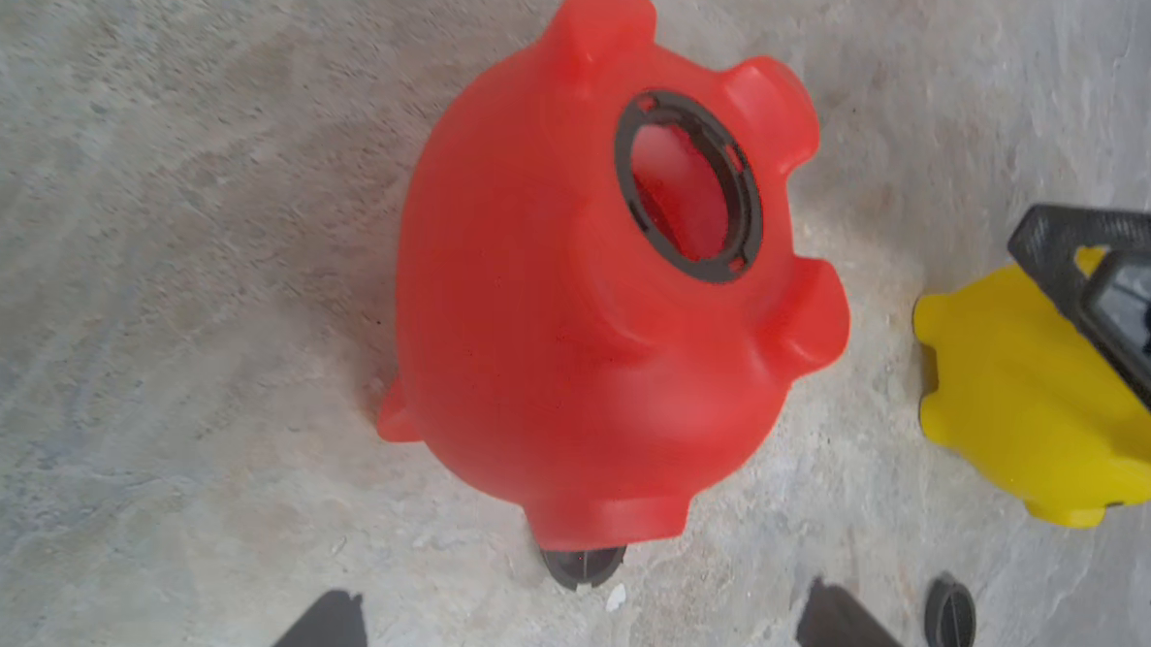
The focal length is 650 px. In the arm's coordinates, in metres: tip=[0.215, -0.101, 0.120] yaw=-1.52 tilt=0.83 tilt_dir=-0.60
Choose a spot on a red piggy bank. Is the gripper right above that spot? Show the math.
Red piggy bank: at (572, 314)
Going straight down, the gripper lands at: (378, 484)
Error right in the picture ≈ 0.003 m
Error up in the picture ≈ 0.040 m
Picture right, in the arm's axes = (cos(yaw), sin(yaw)) = (cos(-1.52), sin(-1.52)) = (0.051, -0.999)
Picture up, in the arm's axes = (-sin(yaw), cos(yaw)) = (0.999, 0.051)
Move = error right · picture right + error up · picture up = 0.003 · (0.051, -0.999) + 0.040 · (0.999, 0.051) = (0.040, -0.001) m
Goal = tip + move = (0.215, -0.101) + (0.040, -0.001) = (0.255, -0.102) m
Length of the move = √(0.040² + (-0.001)²) = 0.040 m
Lined up (within 0.02 m)? 0.040 ≥ 0.02, so no
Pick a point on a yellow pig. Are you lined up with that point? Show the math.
Yellow pig: at (1027, 415)
Going straight down, the gripper lands at: (378, 484)
Error right in the picture ≈ 0.271 m
Error up in the picture ≈ 0.007 m
Picture right, in the arm's axes = (cos(yaw), sin(yaw)) = (cos(-1.52), sin(-1.52)) = (0.051, -0.999)
Picture up, in the arm's axes = (-sin(yaw), cos(yaw)) = (0.999, 0.051)
Move = error right · picture right + error up · picture up = 0.271 · (0.051, -0.999) + 0.007 · (0.999, 0.051) = (0.021, -0.270) m
Goal = tip + move = (0.215, -0.101) + (0.021, -0.270) = (0.236, -0.371) m
Length of the move = √(0.021² + (-0.270)²) = 0.271 m
Lined up (within 0.02 m)? 0.271 ≥ 0.02, so no
